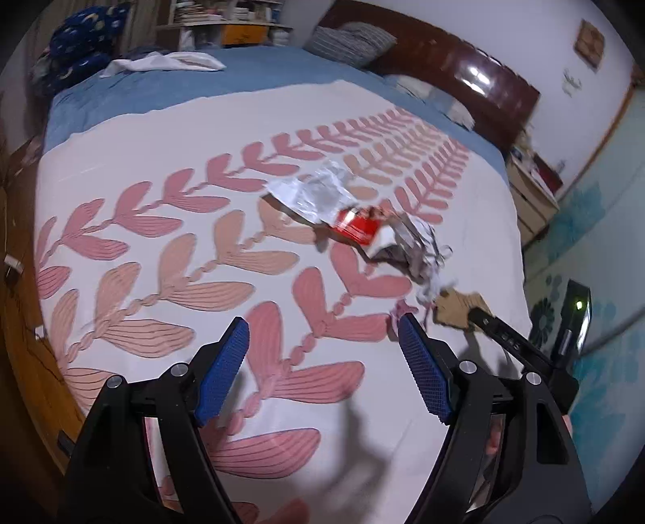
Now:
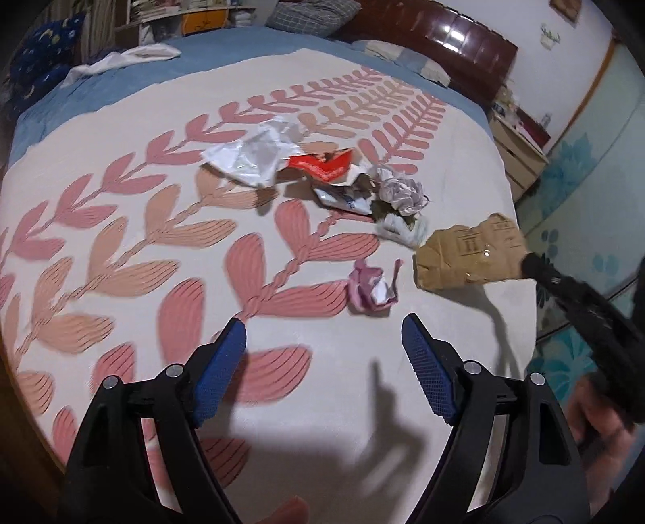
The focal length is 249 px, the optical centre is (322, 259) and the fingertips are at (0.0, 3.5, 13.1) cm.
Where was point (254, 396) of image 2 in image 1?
[315, 399]
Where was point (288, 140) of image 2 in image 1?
[341, 184]
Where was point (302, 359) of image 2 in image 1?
[358, 372]
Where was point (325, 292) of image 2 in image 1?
[372, 322]
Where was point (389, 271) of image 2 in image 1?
[421, 309]
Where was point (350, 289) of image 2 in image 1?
[391, 321]
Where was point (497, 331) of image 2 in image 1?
[501, 364]
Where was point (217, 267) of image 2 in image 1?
[287, 293]
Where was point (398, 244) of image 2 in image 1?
[426, 287]
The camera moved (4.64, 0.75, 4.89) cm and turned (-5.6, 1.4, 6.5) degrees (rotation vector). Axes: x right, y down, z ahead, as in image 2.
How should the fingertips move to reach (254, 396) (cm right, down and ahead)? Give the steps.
Same point in image 1: (315, 399)
Lens distortion: too large to triangulate
Depth ≈ 12.5 cm
Right of the camera ≈ -4.0 cm
Down from the camera ≈ 7.9 cm
From the fingertips = (right, down, depth) − fingertips = (-4.0, 7.9, 12.5) − (0.0, 3.5, 13.1) = (-4.0, 4.4, -0.6) cm
If I closed now, would that point be between the fingertips? no
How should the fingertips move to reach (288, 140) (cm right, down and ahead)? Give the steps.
Same point in image 1: (341, 184)
Lens distortion: too large to triangulate
Depth ≈ 27.0 cm
Right of the camera ≈ -4.1 cm
Down from the camera ≈ -14.3 cm
From the fingertips = (right, down, depth) − fingertips = (-4.1, -14.3, 27.0) − (0.0, 3.5, 13.1) = (-4.1, -17.8, 13.9) cm
If I closed now, would that point be between the fingertips? no
